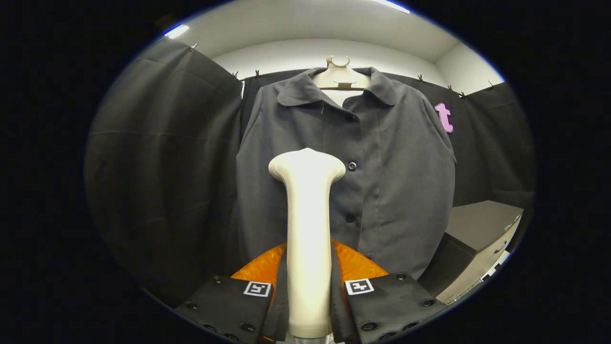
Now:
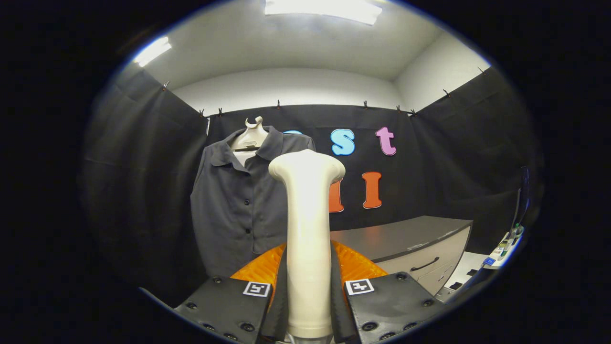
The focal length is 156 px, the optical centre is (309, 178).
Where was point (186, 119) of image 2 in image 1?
[218, 80]
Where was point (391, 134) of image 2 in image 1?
[448, 112]
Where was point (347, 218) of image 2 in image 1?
hidden
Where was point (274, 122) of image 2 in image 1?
hidden
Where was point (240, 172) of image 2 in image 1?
[340, 115]
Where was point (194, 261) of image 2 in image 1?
[223, 246]
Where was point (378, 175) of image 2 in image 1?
hidden
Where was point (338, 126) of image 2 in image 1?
hidden
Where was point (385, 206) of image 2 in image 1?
hidden
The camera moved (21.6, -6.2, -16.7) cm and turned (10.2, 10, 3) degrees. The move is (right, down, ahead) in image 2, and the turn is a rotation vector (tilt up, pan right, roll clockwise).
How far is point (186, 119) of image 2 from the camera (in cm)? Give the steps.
Match in image 1: (218, 80)
Lens distortion: too large to triangulate
Depth ≈ 90.0 cm
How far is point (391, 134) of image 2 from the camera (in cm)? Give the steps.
Match in image 1: (448, 112)
Lens distortion: too large to triangulate
Depth ≈ 123.1 cm
